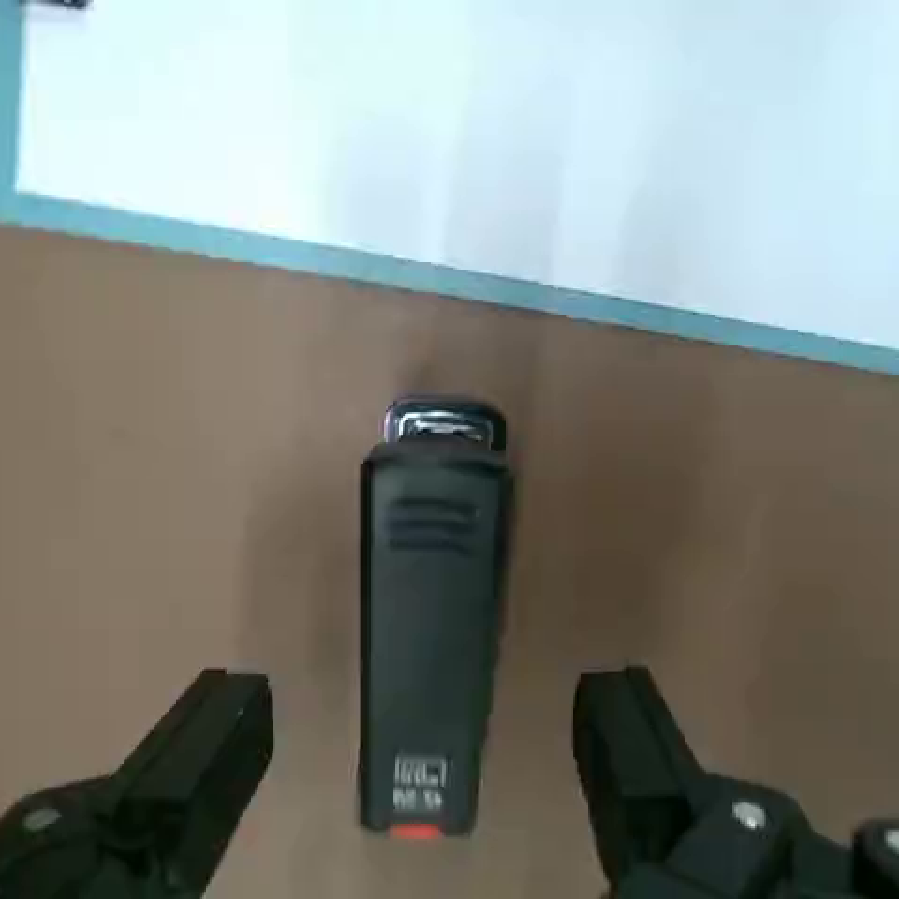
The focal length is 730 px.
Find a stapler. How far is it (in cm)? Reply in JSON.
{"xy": [435, 639], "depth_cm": 18.2}
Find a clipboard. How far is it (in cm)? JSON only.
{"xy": [506, 169], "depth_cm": 22.3}
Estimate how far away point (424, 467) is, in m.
0.165
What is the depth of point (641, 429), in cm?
23.7
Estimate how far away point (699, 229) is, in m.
0.227
